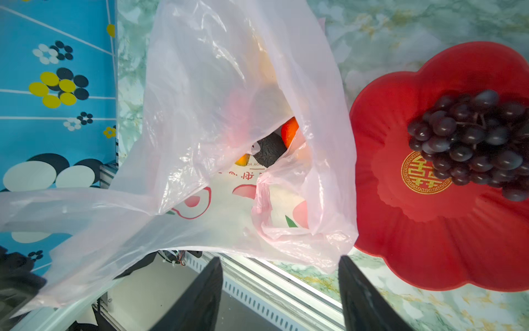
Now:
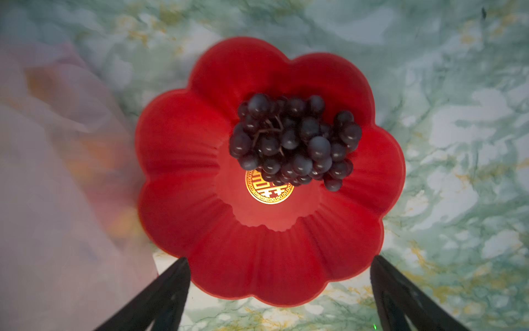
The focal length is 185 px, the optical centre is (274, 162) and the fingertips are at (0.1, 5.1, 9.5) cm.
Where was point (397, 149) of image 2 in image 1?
out of view
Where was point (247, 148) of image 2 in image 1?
[450, 131]
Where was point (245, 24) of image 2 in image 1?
[468, 34]
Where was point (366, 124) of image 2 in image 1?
out of view
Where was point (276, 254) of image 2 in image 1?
[405, 237]
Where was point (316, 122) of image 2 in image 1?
out of view
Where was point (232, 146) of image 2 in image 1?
[433, 126]
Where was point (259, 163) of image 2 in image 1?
[450, 148]
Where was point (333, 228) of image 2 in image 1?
[481, 238]
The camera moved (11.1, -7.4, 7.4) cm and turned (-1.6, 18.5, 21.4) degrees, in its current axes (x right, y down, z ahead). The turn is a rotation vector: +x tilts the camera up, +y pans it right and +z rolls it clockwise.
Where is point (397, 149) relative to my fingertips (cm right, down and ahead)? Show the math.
Same point in image 1: out of view, so can't triangulate
Estimated depth ≈ 16.2 cm
Right of the camera = (x − centre x) × depth / focal length = (397 − 274) × 16.2 / 185 = 10.8 cm
Down from the camera = (y − centre y) × depth / focal length = (149 − 162) × 16.2 / 185 = -1.1 cm
Offset = (right, down, depth) − fingertips = (10.8, -1.1, 16.2) − (0.1, 5.1, 9.5) = (10.7, -6.2, 6.7) cm
Between the fingers? no
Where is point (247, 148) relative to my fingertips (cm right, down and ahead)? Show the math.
Same point in image 1: (450, 131)
Lens distortion: small
With the camera's turn undone = (450, 131) rotated by (1.6, -18.5, -21.4) degrees = (344, 91)
Disparity in x = 344 − 247 = 97 px
Pixels from centre = 344 − 274 = 70 px
Depth = (focal length × move right − pixels from centre × move ahead) / disparity = (185 × 11.1 − 70 × 7.4) / 97 = (2053.5 − 518) / 97 = 1535.5 / 97 = 15.8 cm
Right of the camera = (x − centre x) × depth / focal length = (247 − 274) × 15.8 / 185 = -2.3 cm
Down from the camera = (y − centre y) × depth / focal length = (148 − 162) × 15.8 / 185 = -1.2 cm
Offset = (right, down, depth) − fingertips = (-2.3, -1.2, 15.8) − (0.1, 5.1, 9.5) = (-2.4, -6.3, 6.3) cm
Between the fingers? no
